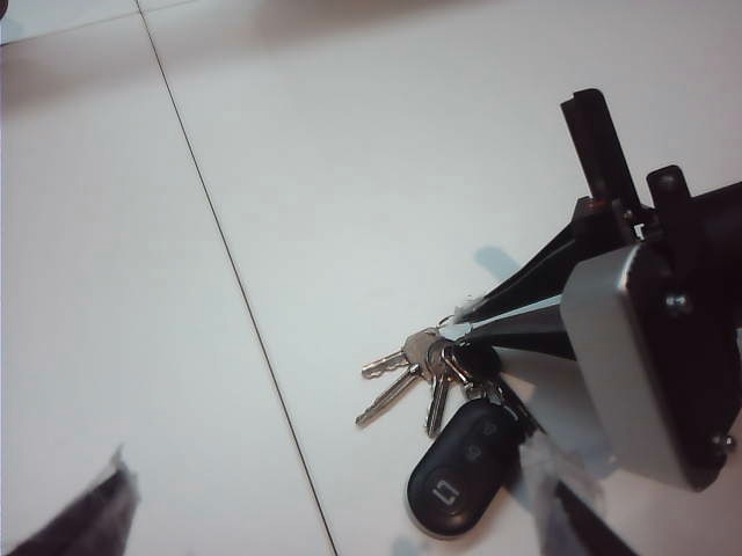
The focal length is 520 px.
The picture puts the black oval fob seen at (x=470, y=460) at a depth of 9.5 inches.
A ruler laid along the black oval fob seen at (x=470, y=460) would read about 2.7 inches.
